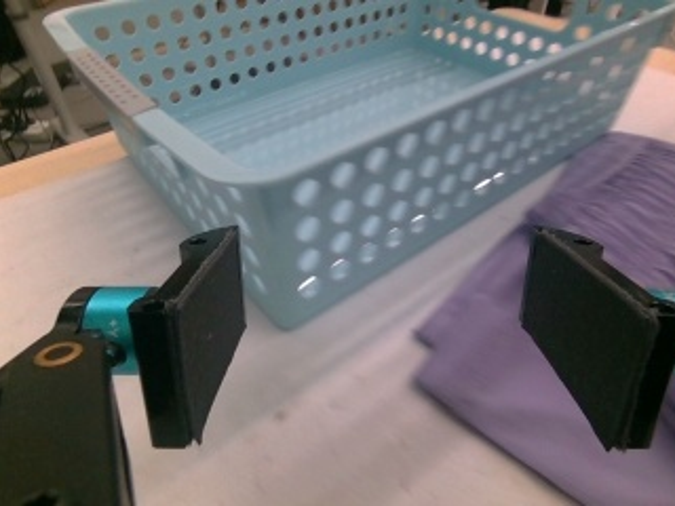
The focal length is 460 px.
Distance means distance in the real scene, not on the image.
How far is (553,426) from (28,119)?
1.998 meters

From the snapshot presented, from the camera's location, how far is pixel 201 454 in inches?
6.21

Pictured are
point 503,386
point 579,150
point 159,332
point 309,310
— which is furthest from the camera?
point 579,150

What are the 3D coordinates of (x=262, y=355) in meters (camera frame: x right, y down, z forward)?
(-0.030, 0.041, 0.186)

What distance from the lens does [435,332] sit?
7.53 inches

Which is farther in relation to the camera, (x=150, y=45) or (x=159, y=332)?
(x=150, y=45)

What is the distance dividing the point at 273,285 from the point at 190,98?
0.671ft

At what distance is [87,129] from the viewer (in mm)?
1650

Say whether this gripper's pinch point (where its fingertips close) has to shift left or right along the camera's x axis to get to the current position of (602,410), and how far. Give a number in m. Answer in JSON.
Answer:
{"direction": "right", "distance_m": 0.035}

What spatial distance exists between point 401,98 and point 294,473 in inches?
10.91

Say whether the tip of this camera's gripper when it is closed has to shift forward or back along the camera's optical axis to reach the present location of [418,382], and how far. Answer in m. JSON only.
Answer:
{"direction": "forward", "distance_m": 0.061}

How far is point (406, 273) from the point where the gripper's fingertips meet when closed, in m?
0.108

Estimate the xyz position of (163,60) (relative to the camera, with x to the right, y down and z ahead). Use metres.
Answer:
(-0.113, -0.125, 0.297)

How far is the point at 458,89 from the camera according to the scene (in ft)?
1.155

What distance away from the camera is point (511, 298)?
0.653 feet

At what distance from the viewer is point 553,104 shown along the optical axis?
0.231 meters

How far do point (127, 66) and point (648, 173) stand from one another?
30.1 centimetres

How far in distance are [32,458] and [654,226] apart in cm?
22.9

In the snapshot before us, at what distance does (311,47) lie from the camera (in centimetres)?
35.7

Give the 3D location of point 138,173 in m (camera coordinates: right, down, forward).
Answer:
(-0.123, -0.049, 0.283)

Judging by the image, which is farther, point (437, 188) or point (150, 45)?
point (150, 45)

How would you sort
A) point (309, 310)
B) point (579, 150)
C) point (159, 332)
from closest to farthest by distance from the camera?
point (159, 332) → point (309, 310) → point (579, 150)

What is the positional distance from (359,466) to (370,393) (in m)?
0.028

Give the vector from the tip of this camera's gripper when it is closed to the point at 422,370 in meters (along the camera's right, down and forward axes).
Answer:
(0.022, 0.038, 0.065)

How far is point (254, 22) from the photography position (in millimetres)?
321

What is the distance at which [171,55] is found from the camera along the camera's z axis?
300mm
